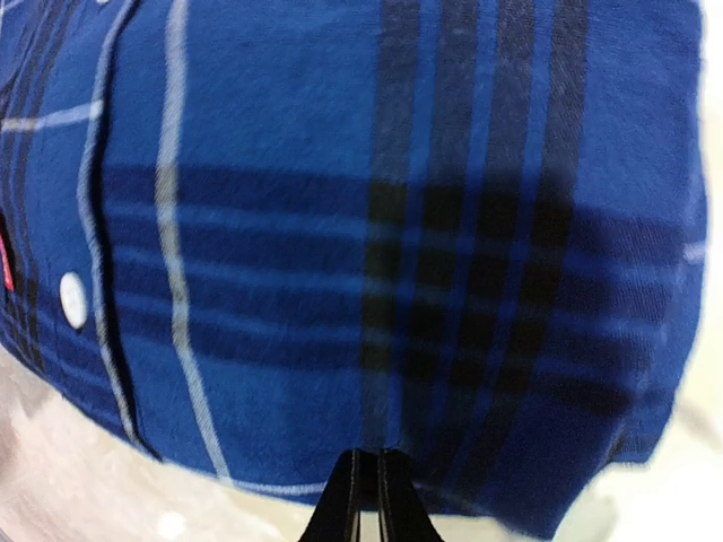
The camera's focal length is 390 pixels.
Tell me whether the small white button at (73, 302) is left or right of the end effector.
left
What vertical jog, in the gripper's own frame, puts the fingertips in line with the small white button at (73, 302) (m)?
Looks like 0.050 m up.
For the TCP to reach the plaid shirt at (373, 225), what translation is needed in the TCP frame (m)?
Move 0.000 m to the right, 0.067 m up and 0.001 m back.
Can you tell how far the small white button at (73, 302) is from the camera (m)?
Roughly 0.072 m from the viewpoint.
